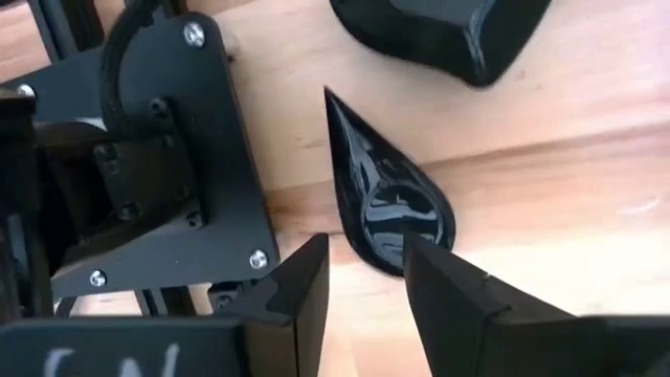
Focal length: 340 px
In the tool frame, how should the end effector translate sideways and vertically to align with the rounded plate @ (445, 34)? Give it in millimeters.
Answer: Right by 29 mm, up by 68 mm.
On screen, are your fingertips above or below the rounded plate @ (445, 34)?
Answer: Below.
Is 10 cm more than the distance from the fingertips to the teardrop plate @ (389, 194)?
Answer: yes
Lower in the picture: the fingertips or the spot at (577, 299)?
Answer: The spot at (577, 299).
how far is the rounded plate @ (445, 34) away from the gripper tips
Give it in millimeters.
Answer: About 84 mm.
